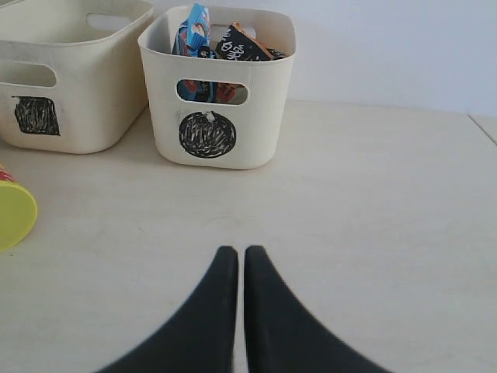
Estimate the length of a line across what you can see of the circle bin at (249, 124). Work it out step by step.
Actual size: about 15.8 cm
Opposite edges: (146, 81), (286, 92)
Apparent size = sqrt((286 - 146)^2 + (92 - 81)^2) = 140 px
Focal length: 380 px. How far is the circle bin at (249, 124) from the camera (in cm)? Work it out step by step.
Distance from the camera = focal length * actual size / apparent size = 380 * 15.8 / 140 = 42.9 cm
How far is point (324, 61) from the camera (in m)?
0.624
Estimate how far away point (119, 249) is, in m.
0.362
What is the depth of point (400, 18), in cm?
57.7
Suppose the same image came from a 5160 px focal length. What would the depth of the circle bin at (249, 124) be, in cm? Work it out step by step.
Distance from the camera = focal length * actual size / apparent size = 5160 * 15.8 / 140 = 582.3 cm
